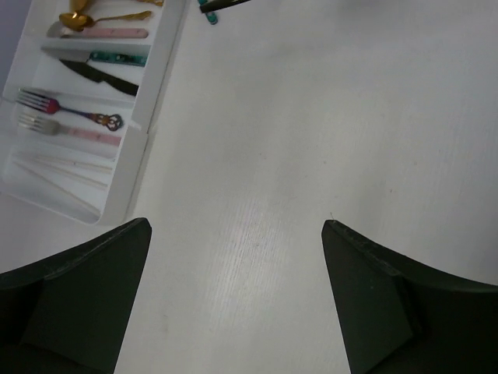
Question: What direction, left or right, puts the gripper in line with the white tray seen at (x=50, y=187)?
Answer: Confirmed: left.

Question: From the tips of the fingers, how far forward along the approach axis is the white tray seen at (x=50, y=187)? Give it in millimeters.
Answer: The white tray seen at (x=50, y=187): 214mm.

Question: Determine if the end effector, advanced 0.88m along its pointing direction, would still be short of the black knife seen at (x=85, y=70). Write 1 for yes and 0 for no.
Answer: 0

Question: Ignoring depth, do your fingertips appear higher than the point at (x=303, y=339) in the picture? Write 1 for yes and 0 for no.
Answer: 1.

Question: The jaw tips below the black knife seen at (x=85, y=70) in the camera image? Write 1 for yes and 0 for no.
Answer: 1.

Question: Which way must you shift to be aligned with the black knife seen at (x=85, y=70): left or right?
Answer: Going by the photo, left.

